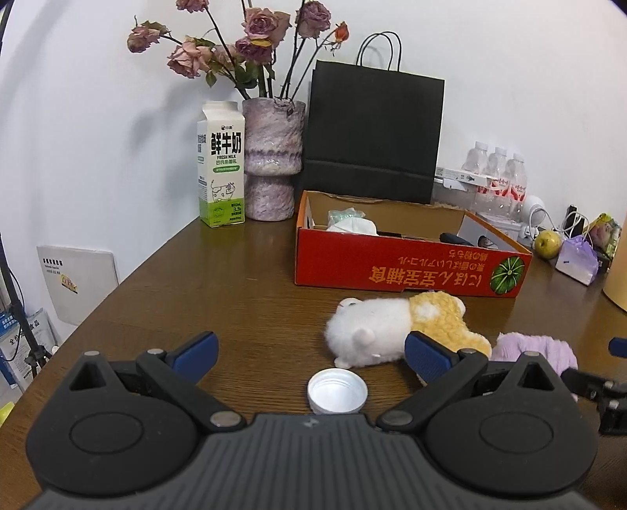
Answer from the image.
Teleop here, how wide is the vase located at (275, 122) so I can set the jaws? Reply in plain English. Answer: Roughly 4.3 in.
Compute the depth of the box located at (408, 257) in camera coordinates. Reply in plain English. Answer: The box located at (408, 257) sits about 12.9 in away.
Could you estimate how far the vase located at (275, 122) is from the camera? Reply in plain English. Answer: It's 19.1 in away.
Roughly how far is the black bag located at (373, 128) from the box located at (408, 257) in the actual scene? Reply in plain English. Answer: Looks like 11.8 in.
